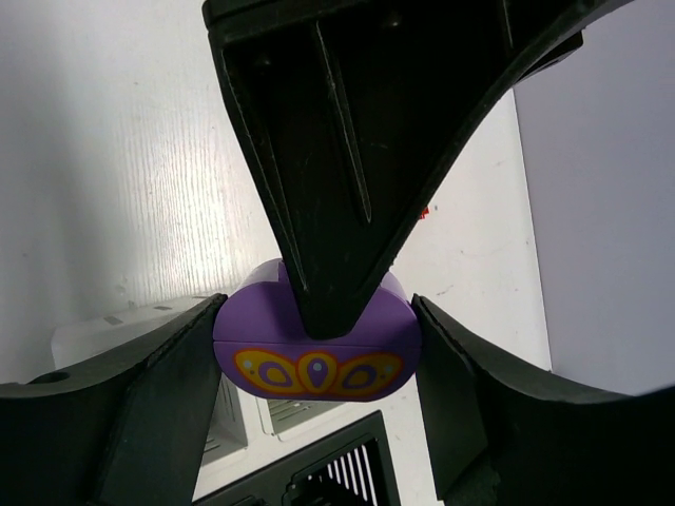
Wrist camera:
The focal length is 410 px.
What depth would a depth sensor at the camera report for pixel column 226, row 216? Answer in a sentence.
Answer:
The depth of pixel column 226, row 216 is 38.9 cm.
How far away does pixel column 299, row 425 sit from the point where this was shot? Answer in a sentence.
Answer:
From the lens, pixel column 299, row 425 is about 27.1 cm away.
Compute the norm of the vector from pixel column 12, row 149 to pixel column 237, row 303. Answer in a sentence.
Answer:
As the crow flies, pixel column 12, row 149 to pixel column 237, row 303 is 29.7 cm.
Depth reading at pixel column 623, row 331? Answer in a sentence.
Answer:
Judging by eye, pixel column 623, row 331 is 57.4 cm from the camera.
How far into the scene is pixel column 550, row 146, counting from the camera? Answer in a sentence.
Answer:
The camera is separated from pixel column 550, row 146 by 62.8 cm.
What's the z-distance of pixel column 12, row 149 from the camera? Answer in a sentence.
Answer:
Judging by eye, pixel column 12, row 149 is 30.4 cm from the camera.
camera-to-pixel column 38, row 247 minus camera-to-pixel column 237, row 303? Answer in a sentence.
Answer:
The depth of pixel column 38, row 247 exceeds that of pixel column 237, row 303 by 18.8 cm.
